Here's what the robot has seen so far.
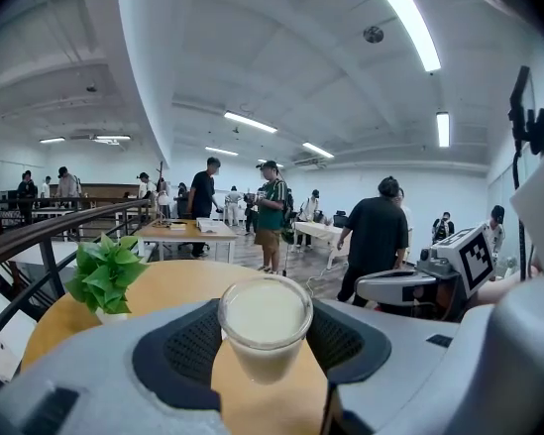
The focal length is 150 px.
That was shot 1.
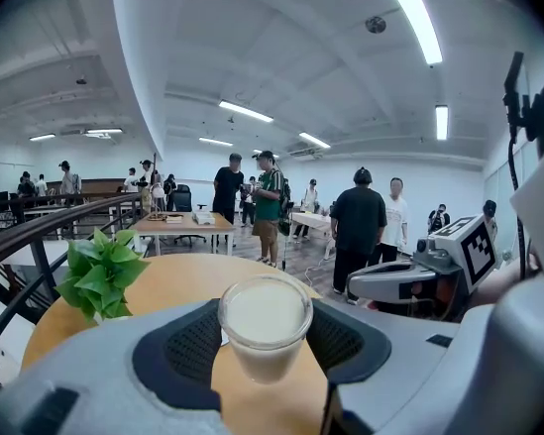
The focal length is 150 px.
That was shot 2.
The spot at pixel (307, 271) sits 2.2 metres from the camera.
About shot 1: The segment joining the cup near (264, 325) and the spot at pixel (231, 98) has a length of 4.3 metres.
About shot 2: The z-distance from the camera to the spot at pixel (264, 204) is 1.9 metres.
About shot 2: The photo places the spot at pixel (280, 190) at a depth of 1.8 metres.
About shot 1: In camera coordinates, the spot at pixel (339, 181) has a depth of 5.3 metres.
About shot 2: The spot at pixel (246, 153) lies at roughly 6.2 metres from the camera.
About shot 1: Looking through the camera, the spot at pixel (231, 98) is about 3.1 metres away.
